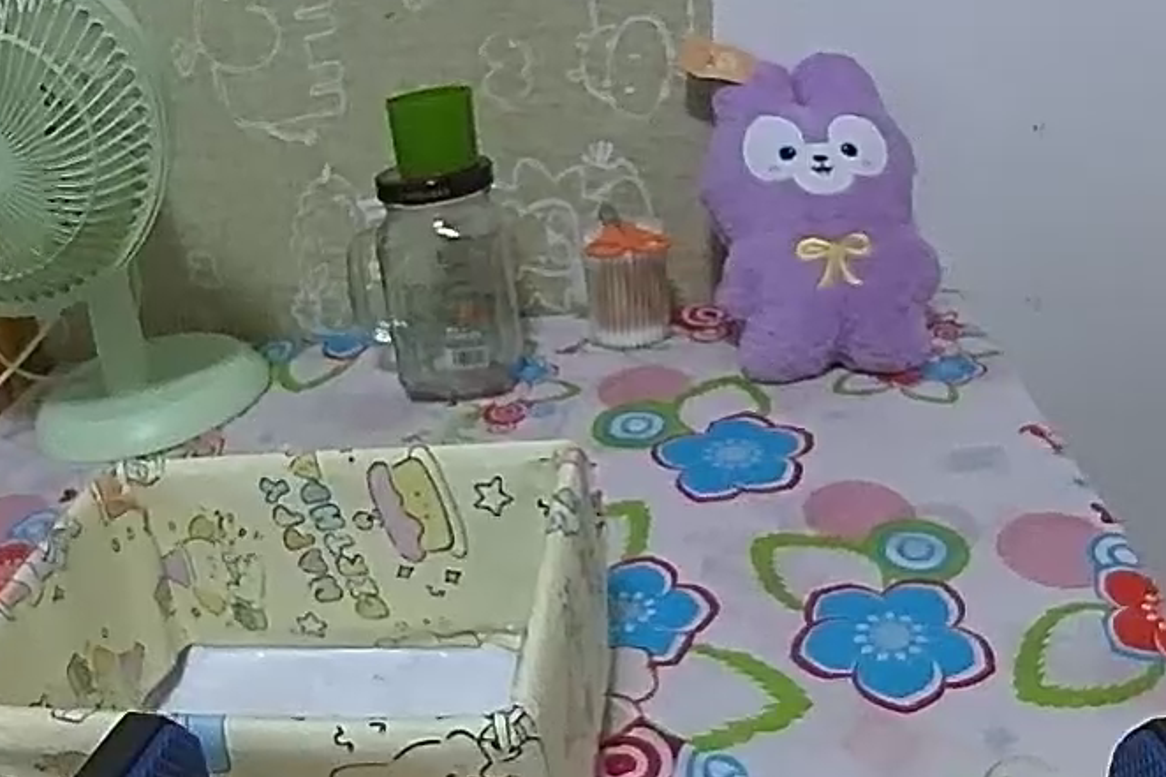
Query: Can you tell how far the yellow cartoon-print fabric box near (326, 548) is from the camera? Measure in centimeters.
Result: It's about 40.6 centimeters away.
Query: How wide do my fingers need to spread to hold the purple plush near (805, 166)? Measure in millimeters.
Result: 120 millimeters
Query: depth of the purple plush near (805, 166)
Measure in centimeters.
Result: Somewhere near 65.3 centimeters.
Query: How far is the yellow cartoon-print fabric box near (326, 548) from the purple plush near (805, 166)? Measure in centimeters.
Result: They're about 39.0 centimeters apart.
